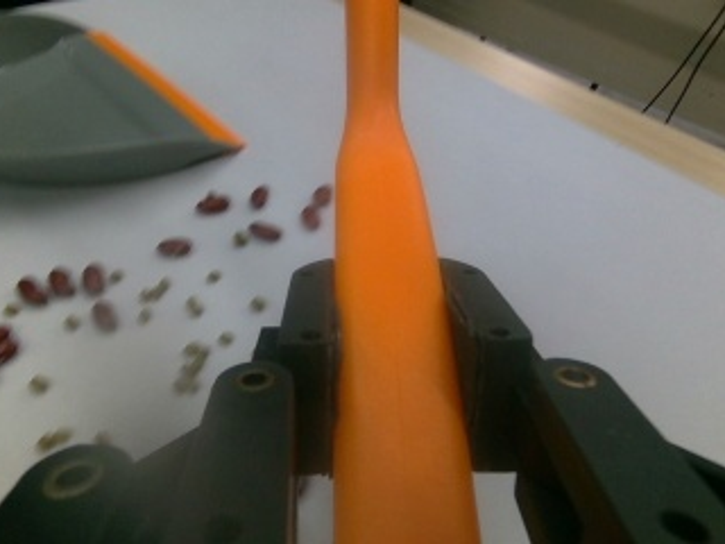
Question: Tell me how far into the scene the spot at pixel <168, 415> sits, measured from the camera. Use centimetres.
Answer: That's 16.5 cm.

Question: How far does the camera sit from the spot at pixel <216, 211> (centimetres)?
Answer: Depth: 23.5 cm.

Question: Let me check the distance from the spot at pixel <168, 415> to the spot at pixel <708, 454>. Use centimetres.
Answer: I get 19.0 cm.

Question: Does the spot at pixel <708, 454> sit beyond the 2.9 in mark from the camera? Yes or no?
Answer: yes

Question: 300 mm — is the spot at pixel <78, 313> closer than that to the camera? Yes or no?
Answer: yes

